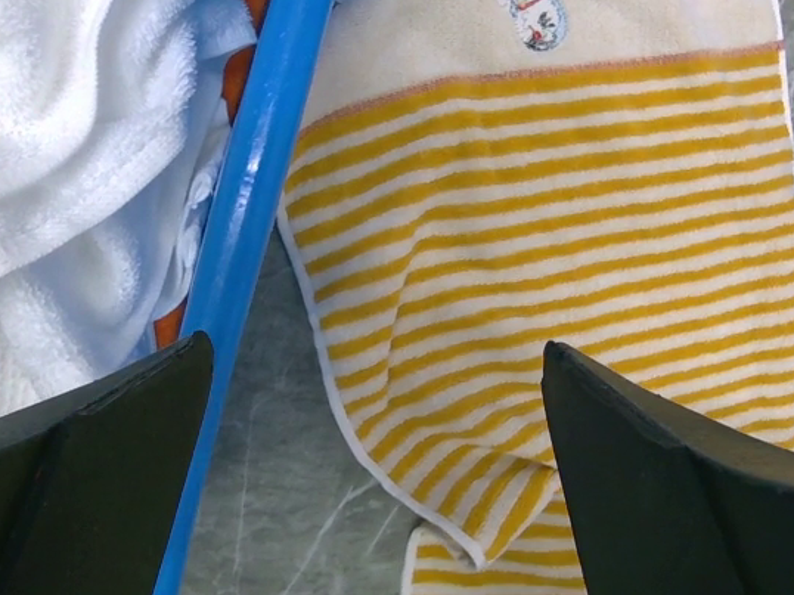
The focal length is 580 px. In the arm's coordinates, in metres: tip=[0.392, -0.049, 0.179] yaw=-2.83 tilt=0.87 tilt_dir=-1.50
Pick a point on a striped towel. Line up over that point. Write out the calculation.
Striped towel: pixel (545, 152)
Going straight down, the gripper lands at: (305, 302)
Gap right in the picture ≈ 0.137 m
Gap up in the picture ≈ 0.086 m
Picture right, in the arm's axes = (cos(yaw), sin(yaw)) = (cos(-2.83), sin(-2.83)) = (-0.952, -0.307)
Picture up, in the arm's axes = (-sin(yaw), cos(yaw)) = (0.307, -0.952)
Move = gap right * picture right + gap up * picture up = 0.137 * (-0.952, -0.307) + 0.086 * (0.307, -0.952) = (-0.104, -0.124) m
Target = tip + move = (0.392, -0.049) + (-0.104, -0.124) = (0.288, -0.173) m
Distance to move = sqrt((-0.104)^2 + (-0.124)^2) = 0.162 m
Lined up before the move (within 0.02 m)? 0.162 >= 0.02, so no
